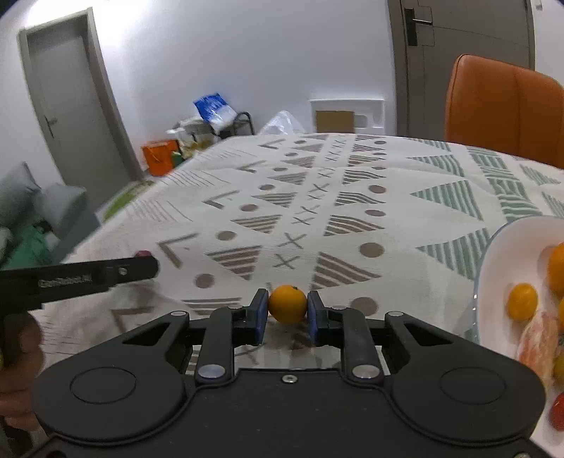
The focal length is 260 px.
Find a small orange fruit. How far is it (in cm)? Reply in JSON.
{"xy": [287, 303], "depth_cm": 12.5}
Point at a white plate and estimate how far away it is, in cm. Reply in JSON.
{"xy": [500, 254], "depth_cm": 12.8}
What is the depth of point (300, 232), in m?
0.219
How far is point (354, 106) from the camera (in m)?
1.405
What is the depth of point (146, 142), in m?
2.279
